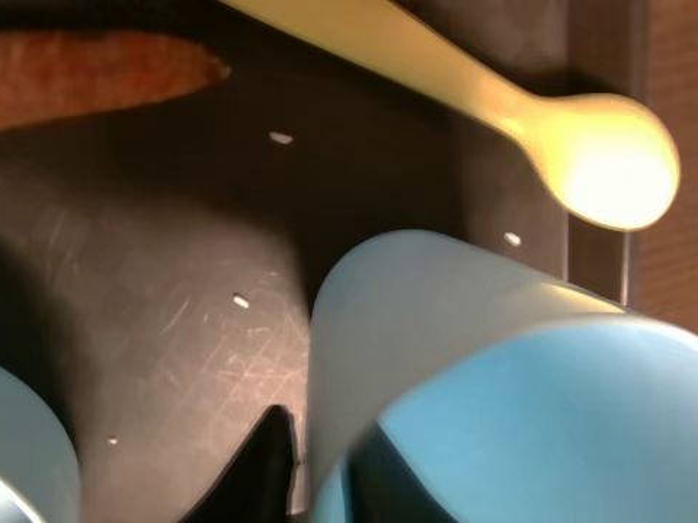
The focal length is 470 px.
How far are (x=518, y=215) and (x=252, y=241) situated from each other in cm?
8.5

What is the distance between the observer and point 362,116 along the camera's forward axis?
0.135m

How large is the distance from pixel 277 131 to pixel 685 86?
13.6 cm

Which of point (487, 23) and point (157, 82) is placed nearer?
point (157, 82)

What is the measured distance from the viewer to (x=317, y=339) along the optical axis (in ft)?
0.445

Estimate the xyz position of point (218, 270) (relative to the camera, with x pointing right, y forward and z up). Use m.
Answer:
(-0.039, 0.137, -0.003)

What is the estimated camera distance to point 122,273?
0.428ft

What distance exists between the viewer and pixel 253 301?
143 mm

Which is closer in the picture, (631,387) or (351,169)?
(631,387)

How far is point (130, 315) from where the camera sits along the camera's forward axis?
5.30 inches

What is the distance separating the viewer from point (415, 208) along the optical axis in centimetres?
14.7

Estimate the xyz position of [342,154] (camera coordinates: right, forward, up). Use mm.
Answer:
(-2, 136, 31)

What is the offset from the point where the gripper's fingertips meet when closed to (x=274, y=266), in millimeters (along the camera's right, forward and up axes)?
(-14, 46, 32)

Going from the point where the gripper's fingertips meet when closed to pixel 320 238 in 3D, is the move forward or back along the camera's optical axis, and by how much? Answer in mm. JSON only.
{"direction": "forward", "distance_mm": 47}

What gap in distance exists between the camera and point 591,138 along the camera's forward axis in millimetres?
134

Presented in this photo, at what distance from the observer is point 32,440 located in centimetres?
11.6

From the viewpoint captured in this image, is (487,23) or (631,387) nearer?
(631,387)

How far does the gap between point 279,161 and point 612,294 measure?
0.124m

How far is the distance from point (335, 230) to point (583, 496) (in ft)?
0.301

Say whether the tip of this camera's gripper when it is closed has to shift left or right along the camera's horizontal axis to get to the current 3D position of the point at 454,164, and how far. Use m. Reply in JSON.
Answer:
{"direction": "right", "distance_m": 0.040}

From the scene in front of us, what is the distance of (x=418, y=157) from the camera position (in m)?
0.142

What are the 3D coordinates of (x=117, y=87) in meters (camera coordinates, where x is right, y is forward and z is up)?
(-0.053, 0.103, 0.040)

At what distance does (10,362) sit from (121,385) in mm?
32

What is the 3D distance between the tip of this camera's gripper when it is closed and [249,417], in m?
0.067

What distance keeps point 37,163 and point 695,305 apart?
9.15 inches
